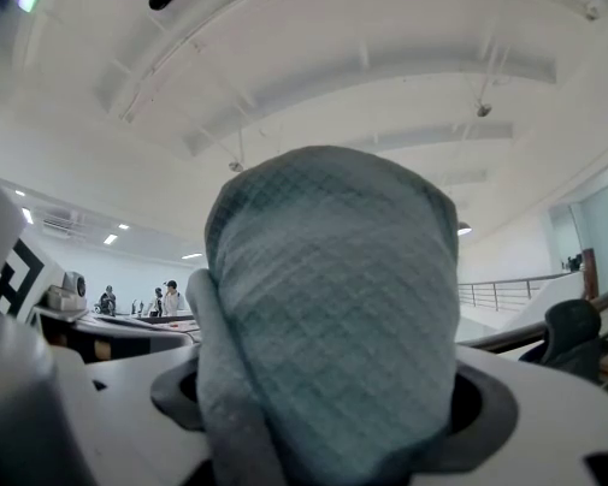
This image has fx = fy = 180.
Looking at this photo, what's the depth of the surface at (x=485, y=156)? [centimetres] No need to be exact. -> About 260 centimetres.
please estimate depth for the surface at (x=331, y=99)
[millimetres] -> About 1945 millimetres.
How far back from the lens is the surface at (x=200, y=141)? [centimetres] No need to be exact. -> About 248 centimetres.
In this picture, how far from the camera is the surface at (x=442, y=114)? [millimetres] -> About 2064 millimetres.
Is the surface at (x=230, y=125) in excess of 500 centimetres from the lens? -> No.
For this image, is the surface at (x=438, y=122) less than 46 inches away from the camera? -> No.
